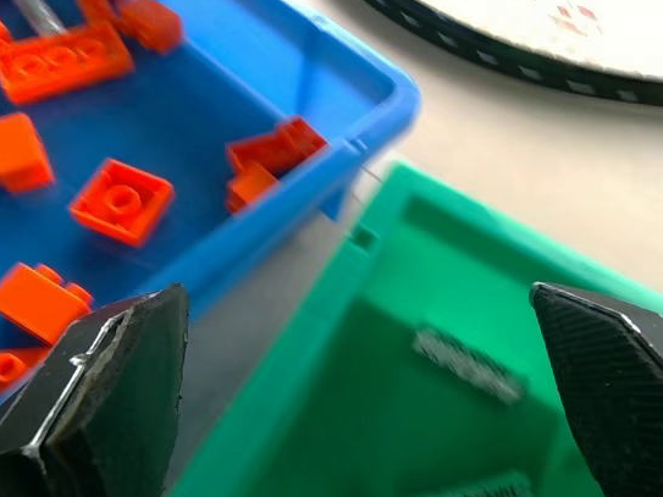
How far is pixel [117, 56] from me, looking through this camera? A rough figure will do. ~242 mm
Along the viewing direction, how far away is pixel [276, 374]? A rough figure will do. ~126 mm
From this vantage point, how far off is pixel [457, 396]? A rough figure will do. ~189 mm
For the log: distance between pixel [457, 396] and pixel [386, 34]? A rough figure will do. ~220 mm
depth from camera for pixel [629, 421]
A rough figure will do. ~72 mm
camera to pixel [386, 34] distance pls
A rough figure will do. ~300 mm
